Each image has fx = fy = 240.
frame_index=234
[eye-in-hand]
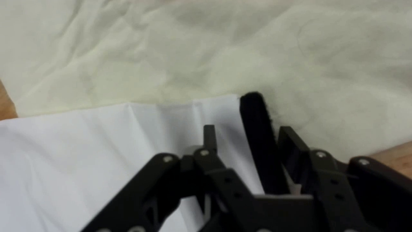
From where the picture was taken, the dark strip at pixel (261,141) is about 158 mm away.
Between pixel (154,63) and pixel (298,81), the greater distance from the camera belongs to pixel (154,63).
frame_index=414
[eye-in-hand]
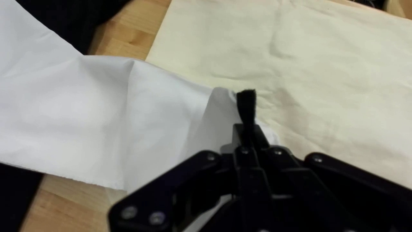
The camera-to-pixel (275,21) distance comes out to 347 mm.
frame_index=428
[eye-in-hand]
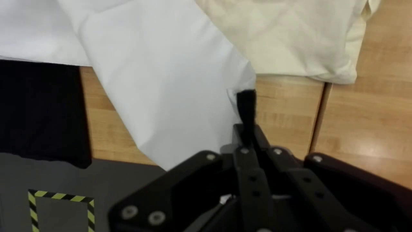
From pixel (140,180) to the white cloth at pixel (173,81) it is 1428 mm.
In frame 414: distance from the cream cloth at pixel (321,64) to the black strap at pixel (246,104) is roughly 224 mm
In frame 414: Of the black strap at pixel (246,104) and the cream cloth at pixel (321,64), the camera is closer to the black strap.
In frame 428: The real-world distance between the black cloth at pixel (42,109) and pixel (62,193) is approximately 1411 mm.
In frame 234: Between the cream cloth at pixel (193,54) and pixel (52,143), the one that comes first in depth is the cream cloth at pixel (193,54).
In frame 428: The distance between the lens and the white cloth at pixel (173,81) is 183 mm.
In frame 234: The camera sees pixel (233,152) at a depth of 173 mm.
